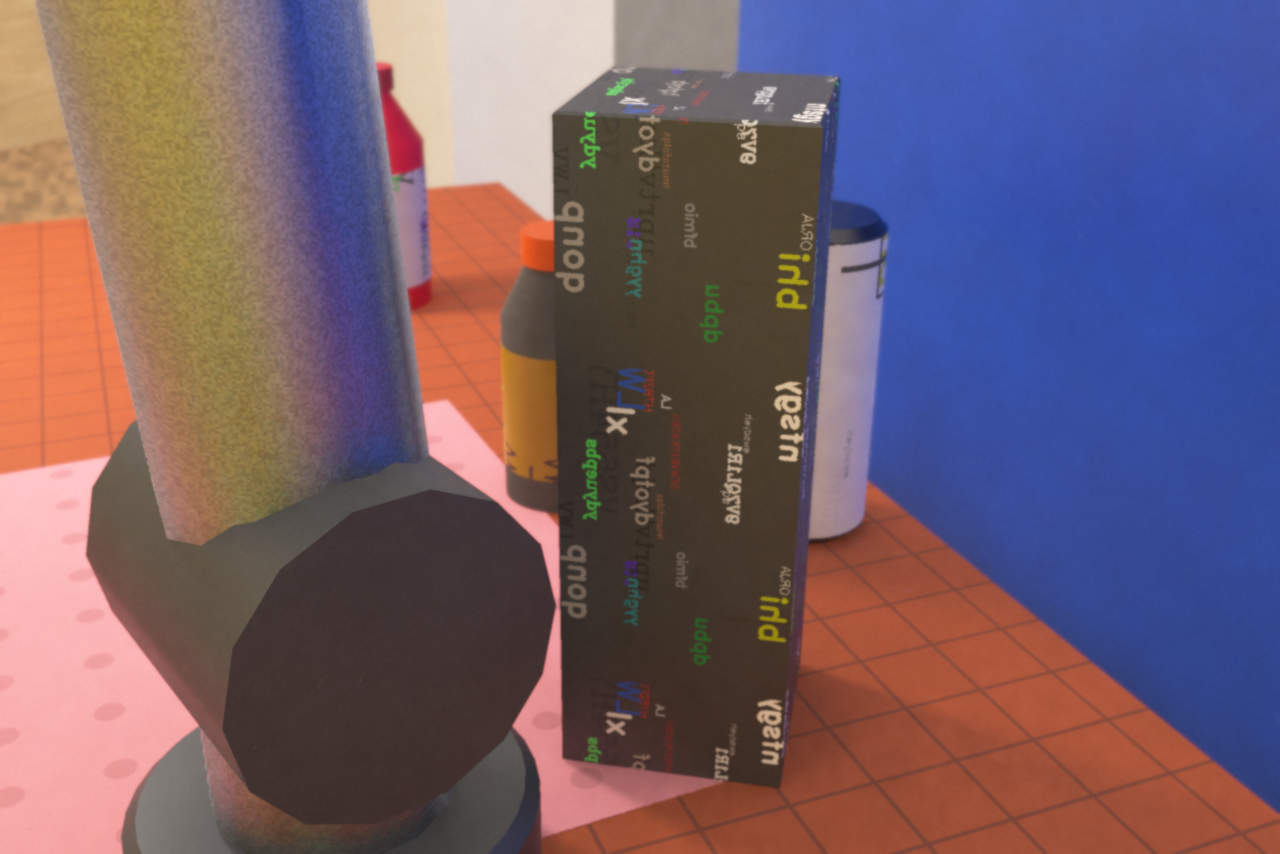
The box located at (688, 410) or the spot at pixel (859, 267), farther from camera? the spot at pixel (859, 267)
How far away does the spot at pixel (233, 81) sit from the point where this was shot? about 25.6 cm
At what distance from the camera does the spot at pixel (430, 155) appear? about 148.4 cm
At what distance from the camera does the spot at pixel (173, 684) appear? about 32.1 cm
camera to the spot at pixel (300, 842) distance pls about 33.6 cm
Camera distance of the spot at pixel (641, 631)? about 40.8 cm
How far is the box located at (688, 410) from the spot at pixel (233, 81)? about 16.1 cm
